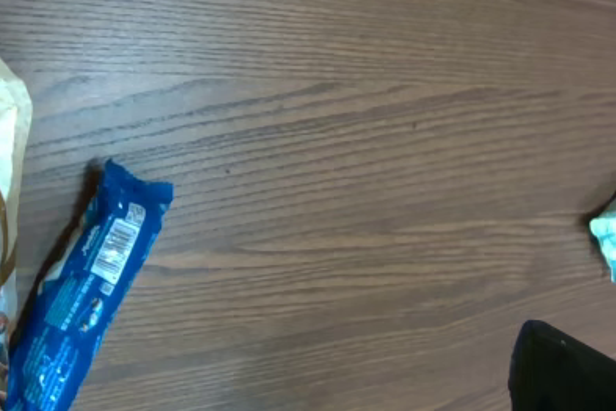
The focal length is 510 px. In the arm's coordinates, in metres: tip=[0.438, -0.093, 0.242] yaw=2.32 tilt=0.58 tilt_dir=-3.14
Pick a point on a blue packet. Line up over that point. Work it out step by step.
Blue packet: at (85, 284)
Spot straight below the gripper: (74, 205)
Offset right in the image ≈ 0.002 m
Offset up in the image ≈ -0.042 m
Image right, in the arm's axes = (cos(yaw), sin(yaw)) = (cos(2.32), sin(2.32)) = (-0.681, 0.732)
Image up, in the arm's axes = (-sin(yaw), cos(yaw)) = (-0.732, -0.681)
Move = offset right × image right + offset up × image up = 0.002 × (-0.681, 0.732) + (-0.042) × (-0.732, -0.681) = (0.029, 0.030) m
New position = tip + move = (0.438, -0.093) + (0.029, 0.030) = (0.467, -0.063) m
Length of the move = √(0.029² + 0.030²) = 0.042 m
Lined up already (within 0.02 m)? 0.042 ≥ 0.02, so no
